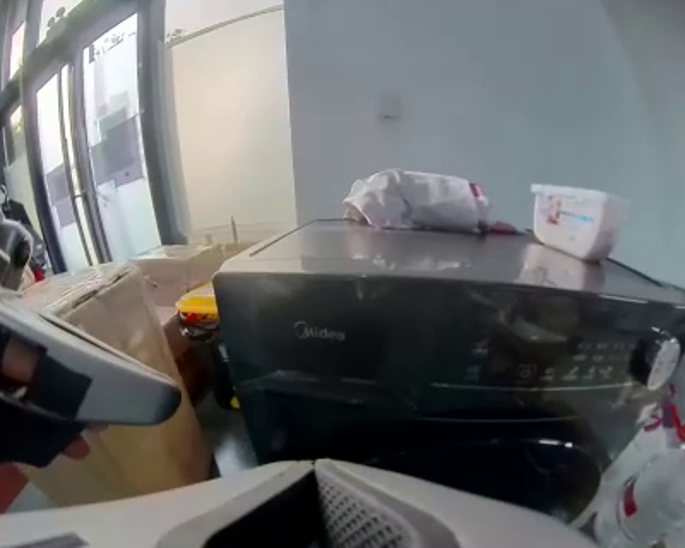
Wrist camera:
the point at (x=98, y=279)/the point at (x=430, y=307) farther from lens: The point at (x=98, y=279)
depth at the point at (x=245, y=221): 147.8 cm
larger camera distance the point at (x=122, y=122) or the point at (x=115, y=319): The point at (x=122, y=122)
far object the point at (x=175, y=137) vs the point at (x=535, y=339): The point at (x=175, y=137)
